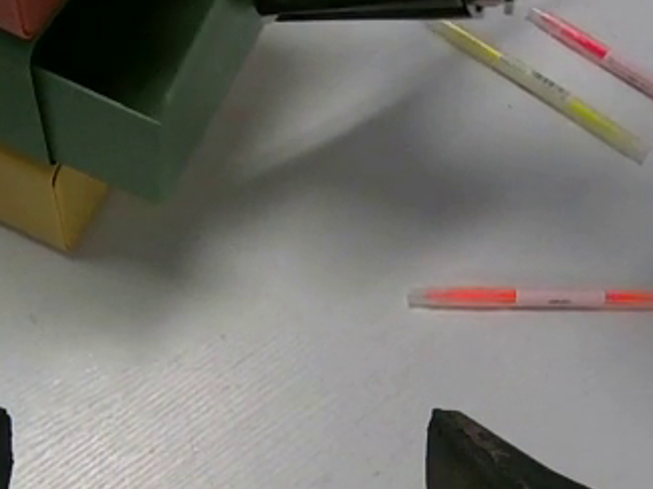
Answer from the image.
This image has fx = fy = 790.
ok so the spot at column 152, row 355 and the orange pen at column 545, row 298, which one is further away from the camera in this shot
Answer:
orange pen at column 545, row 298
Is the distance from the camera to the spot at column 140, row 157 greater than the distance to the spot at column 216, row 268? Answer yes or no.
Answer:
no
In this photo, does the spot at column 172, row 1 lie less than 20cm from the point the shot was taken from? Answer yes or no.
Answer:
no
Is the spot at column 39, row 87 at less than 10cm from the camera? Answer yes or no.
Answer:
no
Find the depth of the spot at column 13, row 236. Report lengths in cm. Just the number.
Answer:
37.8
